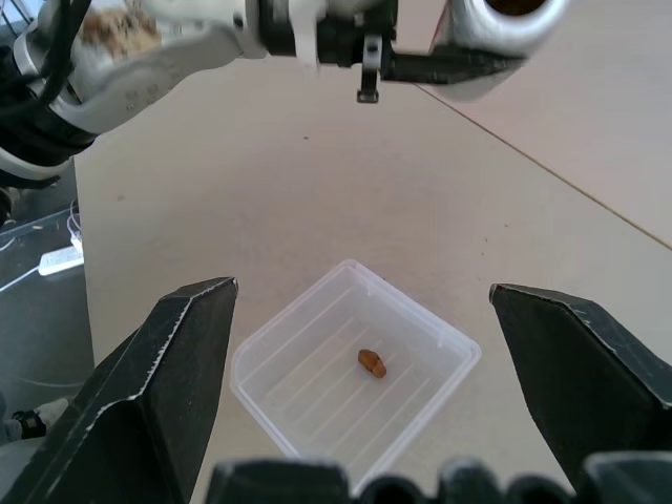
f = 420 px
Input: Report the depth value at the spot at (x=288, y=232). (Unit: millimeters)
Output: Approx. 350 millimeters.
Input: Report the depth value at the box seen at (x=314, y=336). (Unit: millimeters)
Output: Approx. 280 millimeters.
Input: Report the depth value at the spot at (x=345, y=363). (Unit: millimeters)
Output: Approx. 265 millimeters.
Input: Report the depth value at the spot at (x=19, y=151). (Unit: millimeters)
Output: Approx. 244 millimeters.
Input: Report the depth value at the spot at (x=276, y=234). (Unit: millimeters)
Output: Approx. 349 millimeters.
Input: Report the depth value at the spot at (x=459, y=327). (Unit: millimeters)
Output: Approx. 275 millimeters.
